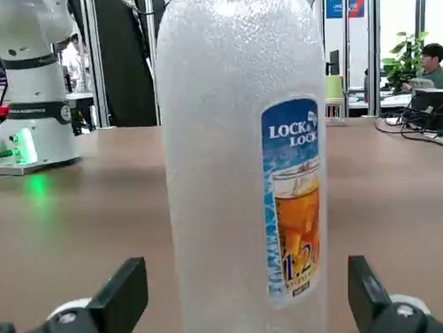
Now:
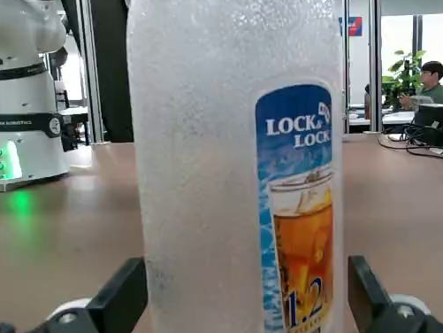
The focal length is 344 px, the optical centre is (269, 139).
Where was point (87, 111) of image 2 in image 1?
[93, 95]
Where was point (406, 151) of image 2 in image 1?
[401, 135]
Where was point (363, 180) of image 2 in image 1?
[357, 163]
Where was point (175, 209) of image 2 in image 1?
[189, 195]
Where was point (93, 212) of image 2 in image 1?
[106, 194]
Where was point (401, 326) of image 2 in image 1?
on the gripper
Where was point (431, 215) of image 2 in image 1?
[416, 197]
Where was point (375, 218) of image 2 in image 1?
[364, 199]
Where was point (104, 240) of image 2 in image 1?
[119, 219]
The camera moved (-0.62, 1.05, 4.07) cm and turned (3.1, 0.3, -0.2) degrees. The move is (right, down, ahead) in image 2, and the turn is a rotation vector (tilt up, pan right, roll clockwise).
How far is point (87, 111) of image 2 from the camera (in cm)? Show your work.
Same point in image 1: (93, 95)
Lens distortion: small
With the camera's turn undone = (93, 95) rotated by (-3.1, -0.3, 0.2) degrees = (92, 113)
Shift in x = 92 - 87 = 5 px, too small to triangulate
Depth: about 140.7 cm
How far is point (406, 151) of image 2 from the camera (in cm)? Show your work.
Same point in image 1: (401, 135)
Lens distortion: small
With the camera's turn undone = (401, 135) rotated by (-3.1, -0.3, 0.2) degrees = (399, 154)
Shift in x = 399 - 406 = -7 px, too small to triangulate
Depth: about 96.8 cm
